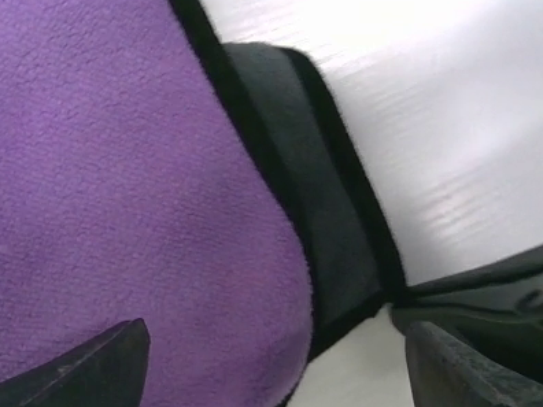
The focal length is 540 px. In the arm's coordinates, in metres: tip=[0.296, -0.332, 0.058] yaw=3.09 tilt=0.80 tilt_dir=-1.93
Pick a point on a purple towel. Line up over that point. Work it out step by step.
Purple towel: pixel (34, 182)
Spot straight below the gripper: (254, 311)
Offset right in the picture ≈ -0.062 m
Offset up in the picture ≈ 0.041 m
Picture right, in the arm's axes = (cos(yaw), sin(yaw)) = (cos(3.09), sin(3.09)) = (-0.999, 0.052)
Picture up, in the arm's axes = (-sin(yaw), cos(yaw)) = (-0.052, -0.999)
Move = offset right × picture right + offset up × picture up = -0.062 × (-0.999, 0.052) + 0.041 × (-0.052, -0.999) = (0.060, -0.044) m
New position = tip + move = (0.296, -0.332) + (0.060, -0.044) = (0.356, -0.376) m
Distance to move = √(0.060² + (-0.044)²) = 0.074 m
Lined up to begin with (within 0.02 m)? 0.074 ≥ 0.02, so no
